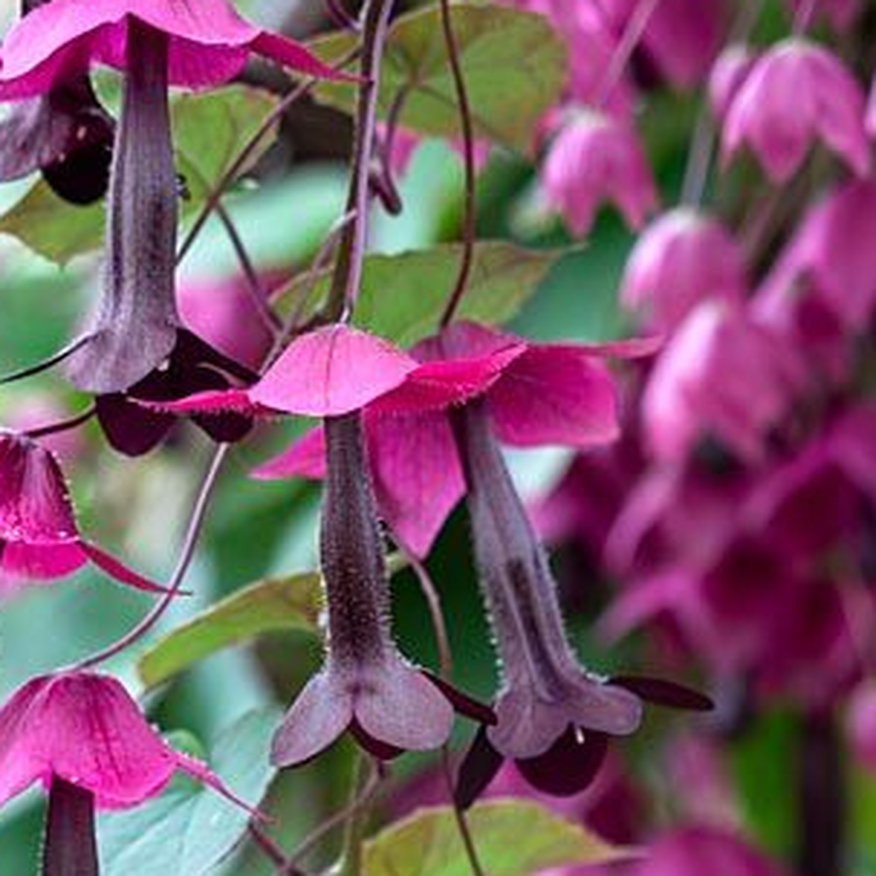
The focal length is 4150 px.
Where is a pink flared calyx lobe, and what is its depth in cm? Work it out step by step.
Location: (507, 403)
Opposite edges: (255, 475), (643, 345)
Apparent size = sqrt((643 - 255)^2 + (475 - 345)^2) = 409 px
True size: about 5.4 cm
Distance from the camera = focal length * true size / apparent size = 4150 * 5.4 / 409 = 54.8 cm
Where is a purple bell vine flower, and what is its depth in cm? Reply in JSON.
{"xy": [143, 180], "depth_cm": 52.2}
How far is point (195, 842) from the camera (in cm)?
56.1
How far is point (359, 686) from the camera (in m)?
0.500
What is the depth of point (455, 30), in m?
0.614
